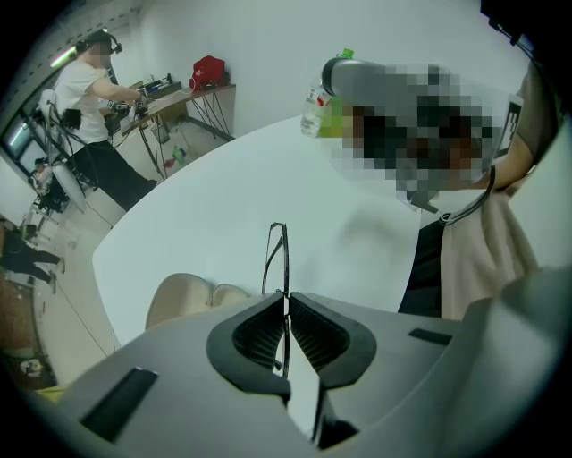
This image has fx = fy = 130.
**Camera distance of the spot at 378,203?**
32 cm

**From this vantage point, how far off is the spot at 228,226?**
24 cm

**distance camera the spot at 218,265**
21 cm

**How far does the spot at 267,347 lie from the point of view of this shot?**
8 cm

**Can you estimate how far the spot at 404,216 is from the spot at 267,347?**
44 cm

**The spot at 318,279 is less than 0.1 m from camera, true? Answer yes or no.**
No

